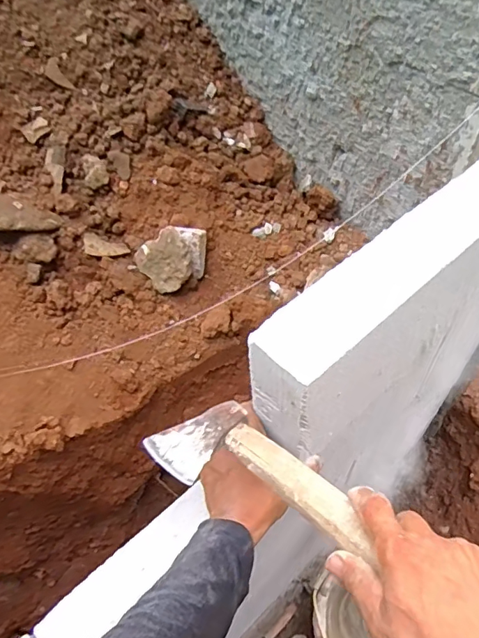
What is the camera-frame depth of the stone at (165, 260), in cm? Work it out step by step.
Edge pixels: (134, 259), (206, 259)
Real size across the view ≈ 13.8 cm
Size in the image = 206 − 134 = 72 px
Focal length ≈ 490 px
Depth = focal length × real size / size in the image = 490 × 13.8 / 72 = 93.9 cm
